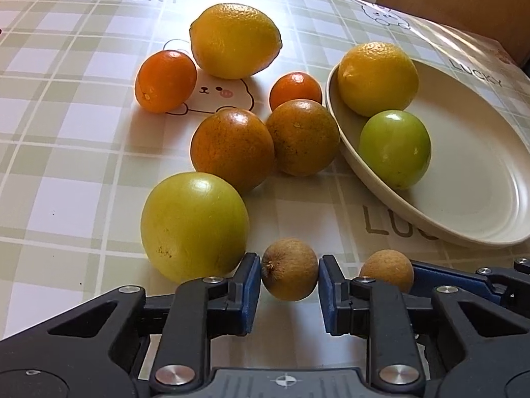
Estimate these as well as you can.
The cream plate at (x=479, y=193) would end up on which side, left or right, if the picture were turned through 180°?
A: right
B: left
=> B
If the image were flipped top-to-bottom, would the smaller green fruit at (x=394, y=142) lie to the left or right of the lemon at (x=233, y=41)?
A: left
B: right
=> B
From the camera's spot, on which side of the large green fruit at (x=194, y=227) should I tell someone to look for the smaller green fruit at (x=394, y=142), right or left?
A: right
B: left
=> A
If you pull the cream plate at (x=479, y=193) toward the centre of the photo, on which side of it are you, left or right?
A: right
B: left
=> B
In a NumPy image array indexed as img[row, col] with row 0 at the top, is the row index of the lemon larger than that of the large green fruit at (x=194, y=227)?
A: yes
B: no
=> B
In a top-to-bottom list of what's in the photo, would the smaller green fruit at (x=394, y=142) be placed after the lemon?
A: no
B: yes
=> B
